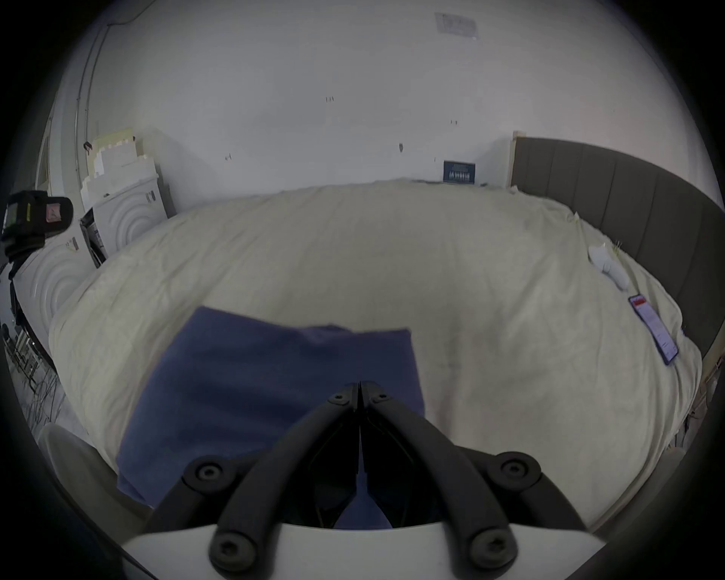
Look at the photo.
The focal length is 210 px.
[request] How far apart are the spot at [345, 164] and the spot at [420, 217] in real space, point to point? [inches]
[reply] 29.4 in
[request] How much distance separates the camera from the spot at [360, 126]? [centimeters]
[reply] 85.1 cm
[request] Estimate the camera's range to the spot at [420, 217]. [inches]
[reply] 17.5 in
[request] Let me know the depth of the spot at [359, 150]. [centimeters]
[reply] 92.5 cm
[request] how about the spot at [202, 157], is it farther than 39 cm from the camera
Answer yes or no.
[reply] yes
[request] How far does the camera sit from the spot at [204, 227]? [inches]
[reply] 22.0 in
